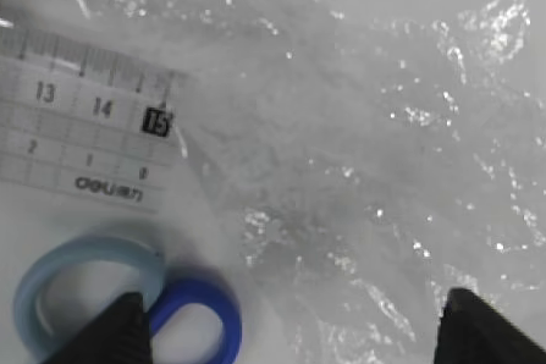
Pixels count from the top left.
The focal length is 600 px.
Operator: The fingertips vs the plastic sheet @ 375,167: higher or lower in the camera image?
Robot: The fingertips are lower in the camera image.
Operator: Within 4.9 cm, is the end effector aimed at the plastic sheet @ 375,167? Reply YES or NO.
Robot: YES.
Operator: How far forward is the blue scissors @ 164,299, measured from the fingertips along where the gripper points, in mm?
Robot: Still 15 mm.
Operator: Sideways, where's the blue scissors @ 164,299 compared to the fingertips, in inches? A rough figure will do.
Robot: About 1 in left.
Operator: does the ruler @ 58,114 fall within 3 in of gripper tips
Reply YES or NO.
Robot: YES.
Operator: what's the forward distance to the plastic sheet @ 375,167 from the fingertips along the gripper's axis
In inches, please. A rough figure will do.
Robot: Around 1 in to go.
